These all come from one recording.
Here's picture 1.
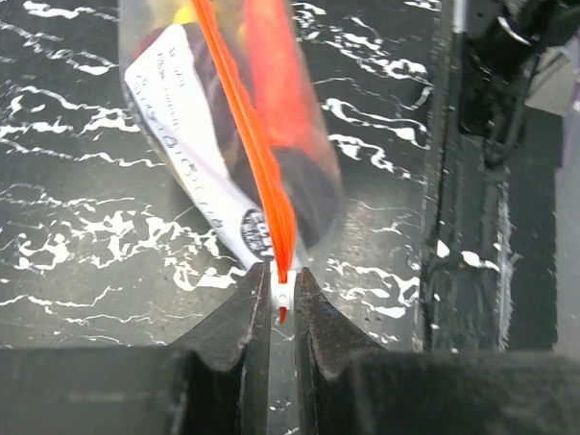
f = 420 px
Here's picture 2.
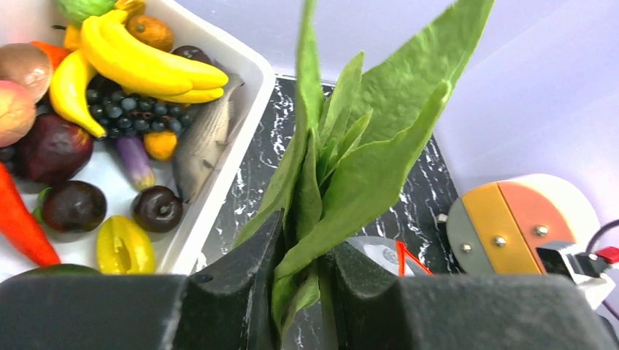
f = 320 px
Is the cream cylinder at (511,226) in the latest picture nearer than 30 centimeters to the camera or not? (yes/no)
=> No
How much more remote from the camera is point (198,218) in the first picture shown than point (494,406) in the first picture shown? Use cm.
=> Point (198,218) in the first picture shown is 34 centimeters farther back.
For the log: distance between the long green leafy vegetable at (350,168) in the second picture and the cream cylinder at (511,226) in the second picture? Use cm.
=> Looks like 65 centimeters.
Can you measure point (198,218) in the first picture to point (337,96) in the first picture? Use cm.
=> 19 centimeters or so.
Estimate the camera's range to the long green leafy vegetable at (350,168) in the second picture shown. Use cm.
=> It's roughly 11 centimeters from the lens.
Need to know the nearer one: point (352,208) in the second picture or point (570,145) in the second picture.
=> Should be point (352,208) in the second picture.
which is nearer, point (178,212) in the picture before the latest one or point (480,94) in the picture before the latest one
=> That would be point (178,212) in the picture before the latest one.
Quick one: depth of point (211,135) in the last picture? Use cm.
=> Roughly 44 centimeters.
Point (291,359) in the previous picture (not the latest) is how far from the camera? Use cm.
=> 35 centimeters from the camera.
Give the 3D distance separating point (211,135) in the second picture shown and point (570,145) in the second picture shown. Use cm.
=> It's about 77 centimeters.
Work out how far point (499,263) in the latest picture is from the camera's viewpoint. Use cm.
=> Maybe 64 centimeters.
